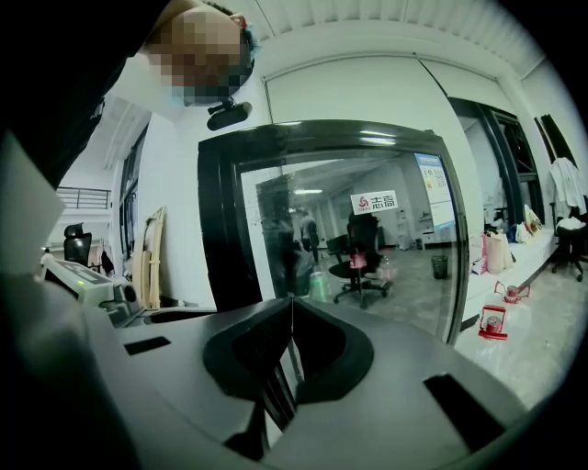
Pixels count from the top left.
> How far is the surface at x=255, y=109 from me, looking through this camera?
About 88.5 cm.
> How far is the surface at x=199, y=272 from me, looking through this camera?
About 107.6 cm.
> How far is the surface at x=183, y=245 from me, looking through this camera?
About 112.7 cm.
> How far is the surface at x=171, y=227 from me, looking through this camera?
About 117.9 cm.
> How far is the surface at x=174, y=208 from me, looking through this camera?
About 116.2 cm.
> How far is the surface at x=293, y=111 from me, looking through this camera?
About 96.7 cm.
